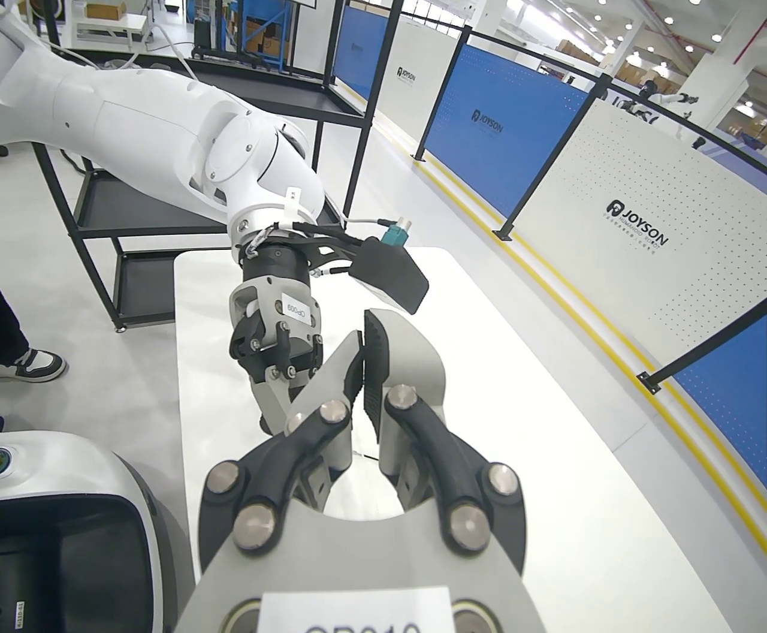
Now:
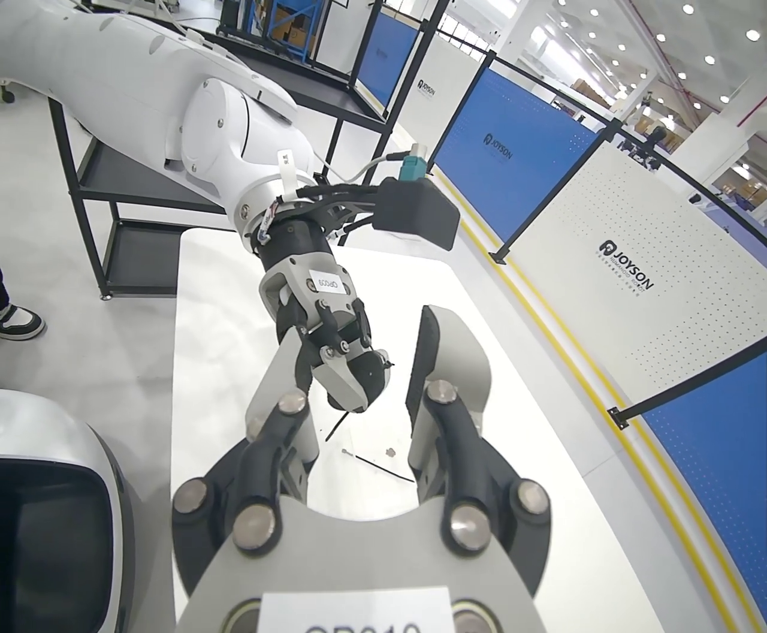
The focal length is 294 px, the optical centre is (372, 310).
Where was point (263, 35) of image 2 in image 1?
[238, 50]
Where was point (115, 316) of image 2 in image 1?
[132, 346]
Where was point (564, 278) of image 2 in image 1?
[574, 246]
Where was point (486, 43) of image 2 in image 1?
[462, 19]
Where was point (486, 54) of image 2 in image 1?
[462, 30]
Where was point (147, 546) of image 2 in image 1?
[188, 564]
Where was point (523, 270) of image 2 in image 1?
[530, 243]
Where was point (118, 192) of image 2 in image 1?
[116, 227]
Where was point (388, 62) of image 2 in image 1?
[365, 55]
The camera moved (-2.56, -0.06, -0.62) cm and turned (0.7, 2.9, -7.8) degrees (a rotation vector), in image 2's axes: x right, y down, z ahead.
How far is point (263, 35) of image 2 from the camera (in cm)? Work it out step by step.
In image 1: (238, 50)
Lens distortion: too large to triangulate
Depth by eye: about 202.1 cm
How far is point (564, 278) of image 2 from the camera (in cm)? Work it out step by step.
In image 1: (574, 246)
Lens distortion: too large to triangulate
Depth by eye: about 165.5 cm
